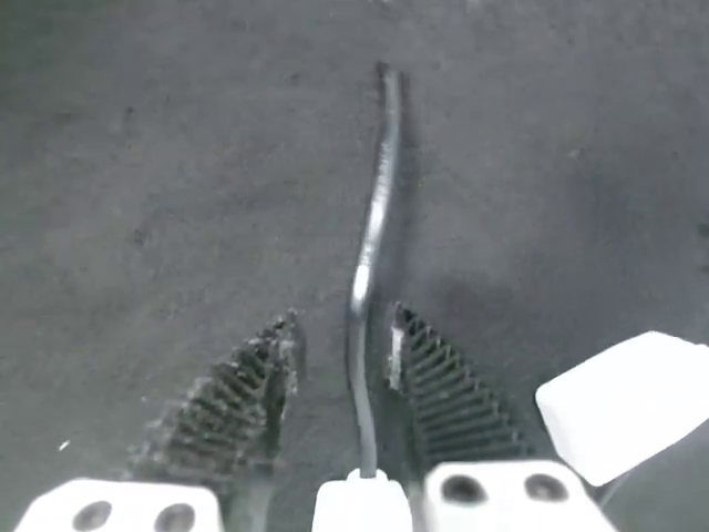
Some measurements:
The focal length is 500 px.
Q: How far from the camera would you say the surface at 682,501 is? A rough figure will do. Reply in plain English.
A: The camera is 19cm from the surface at 682,501.
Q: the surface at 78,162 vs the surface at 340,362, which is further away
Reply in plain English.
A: I think the surface at 340,362.
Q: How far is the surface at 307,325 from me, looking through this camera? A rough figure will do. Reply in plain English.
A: Approximately 15cm.
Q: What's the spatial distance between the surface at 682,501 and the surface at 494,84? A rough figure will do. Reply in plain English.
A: It comes to 17cm.
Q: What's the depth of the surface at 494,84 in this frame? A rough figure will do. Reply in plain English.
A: Somewhere near 15cm.
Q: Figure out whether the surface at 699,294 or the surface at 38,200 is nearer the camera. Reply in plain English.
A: The surface at 38,200, by the look of it.
